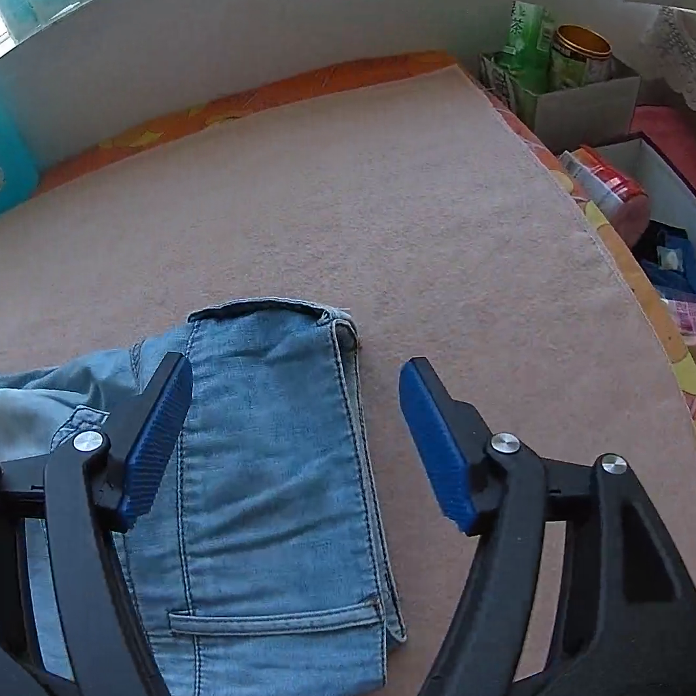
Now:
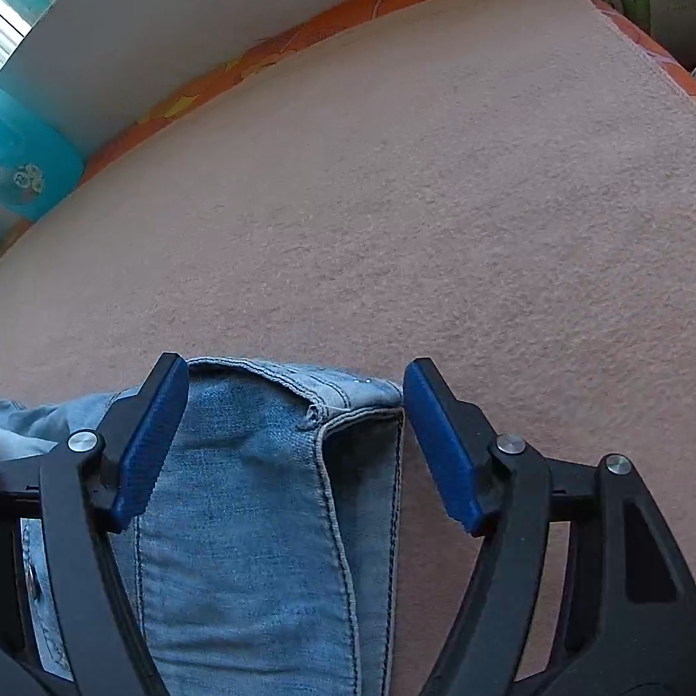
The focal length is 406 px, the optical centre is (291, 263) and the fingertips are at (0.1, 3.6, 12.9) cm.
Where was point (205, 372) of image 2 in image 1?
[231, 315]
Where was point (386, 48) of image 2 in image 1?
[332, 121]
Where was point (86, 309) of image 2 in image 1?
[67, 297]
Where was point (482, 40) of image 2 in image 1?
[405, 124]
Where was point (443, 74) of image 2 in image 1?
[375, 146]
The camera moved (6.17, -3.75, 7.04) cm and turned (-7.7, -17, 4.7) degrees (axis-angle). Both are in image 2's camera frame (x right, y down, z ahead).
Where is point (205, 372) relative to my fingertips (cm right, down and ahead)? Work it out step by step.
Match in image 1: (231, 315)
Lens distortion: small
With the camera's turn undone = (231, 315) rotated by (7.7, 17, -4.7) degrees = (355, 260)
Parallax in x = 355 - 205 = 150 px
Pixels from centre = 355 - 291 = 64 px
Depth = (focal length * move right - pixels from centre * move ahead) / parallax = (406 * 6.17 - 64 * 7.04) / 150 = (2505.02 - 450.56) / 150 = 2054.46 / 150 = 13.7 cm
Right of the camera ≈ -3.0 cm
Down from the camera ≈ 3.8 cm
From the fingertips = (right, down, depth) - fingertips = (-3.0, 3.8, 13.7) - (0.1, 3.6, 12.9) = (-3.1, 0.2, 0.8) cm
Between the fingers? maybe
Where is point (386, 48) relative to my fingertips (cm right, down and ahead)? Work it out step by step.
Match in image 1: (332, 121)
Lens distortion: too large to triangulate
Depth ≈ 24.6 cm
Right of the camera ≈ 6.5 cm
Down from the camera ≈ -14.8 cm
From the fingertips = (right, down, depth) - fingertips = (6.5, -14.8, 24.6) - (0.1, 3.6, 12.9) = (6.4, -18.4, 11.7) cm
Between the fingers? no
